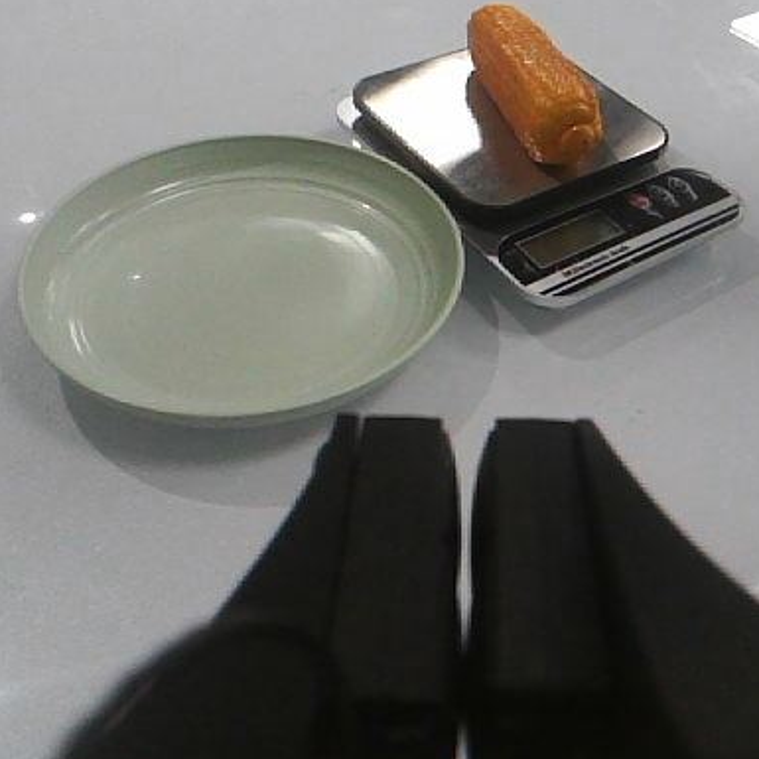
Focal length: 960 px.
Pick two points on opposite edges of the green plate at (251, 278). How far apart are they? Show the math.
Physical size ≈ 19.0 cm
Edge pixels: (20, 280), (460, 280)
Size in pixels = 460 - 20 = 440 px
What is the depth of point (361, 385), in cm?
38.4
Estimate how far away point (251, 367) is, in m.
0.418
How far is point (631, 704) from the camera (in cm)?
7.3
